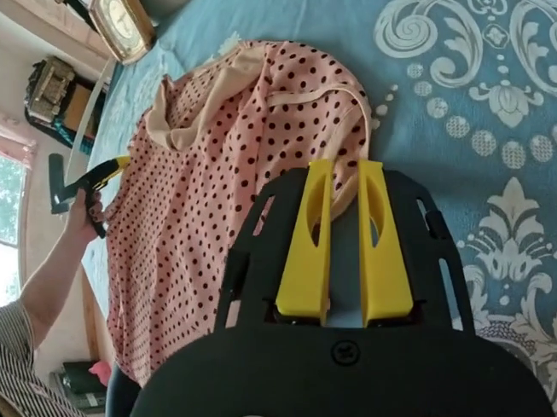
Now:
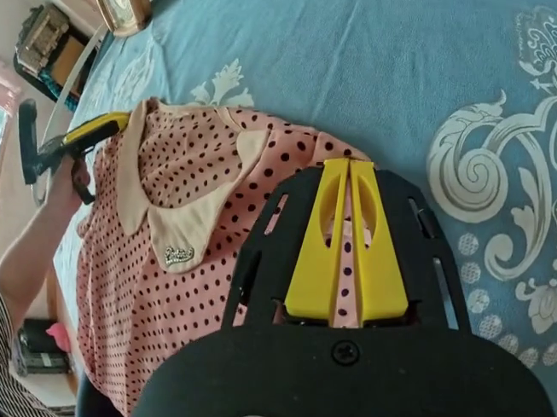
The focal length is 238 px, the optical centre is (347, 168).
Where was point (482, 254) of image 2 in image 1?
[428, 74]
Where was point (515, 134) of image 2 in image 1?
[436, 1]
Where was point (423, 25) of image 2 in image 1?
out of view
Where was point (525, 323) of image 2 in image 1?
[492, 119]
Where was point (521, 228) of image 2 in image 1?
[457, 51]
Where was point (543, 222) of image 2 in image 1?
[476, 44]
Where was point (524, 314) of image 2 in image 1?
[487, 111]
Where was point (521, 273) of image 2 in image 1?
[470, 80]
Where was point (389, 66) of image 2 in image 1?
out of view
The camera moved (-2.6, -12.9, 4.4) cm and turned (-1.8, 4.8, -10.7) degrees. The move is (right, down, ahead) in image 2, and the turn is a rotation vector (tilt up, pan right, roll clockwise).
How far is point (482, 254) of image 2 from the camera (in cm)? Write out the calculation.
Match in image 1: (428, 74)
Lens distortion: too large to triangulate
Depth ≈ 14.1 cm
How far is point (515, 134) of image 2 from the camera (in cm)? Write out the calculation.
Match in image 1: (436, 1)
Lens distortion: too large to triangulate
Depth ≈ 15.6 cm
